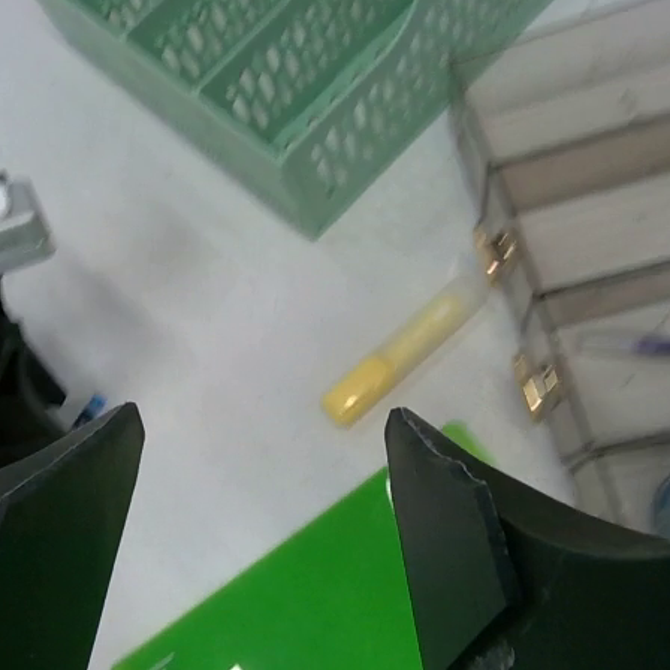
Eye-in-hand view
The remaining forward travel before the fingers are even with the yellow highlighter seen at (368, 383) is 12 cm.
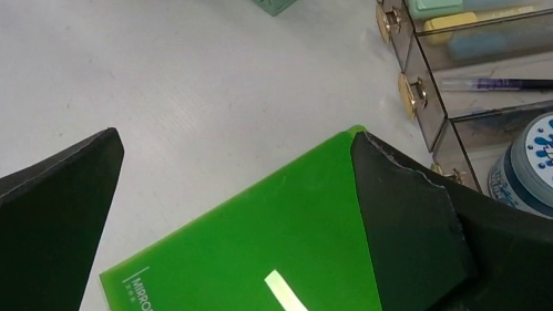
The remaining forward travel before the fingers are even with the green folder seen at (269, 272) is 2 cm.
